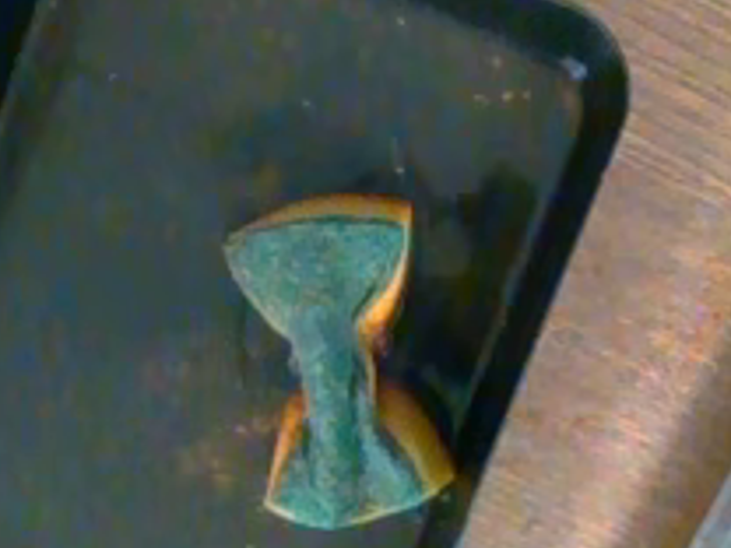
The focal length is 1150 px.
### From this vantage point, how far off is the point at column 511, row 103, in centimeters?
34.5 cm

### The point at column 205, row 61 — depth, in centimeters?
35.6 cm

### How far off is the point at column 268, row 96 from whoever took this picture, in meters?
0.354 m

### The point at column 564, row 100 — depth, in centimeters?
34.3 cm

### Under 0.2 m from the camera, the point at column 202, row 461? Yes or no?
no

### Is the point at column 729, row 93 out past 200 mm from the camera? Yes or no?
yes

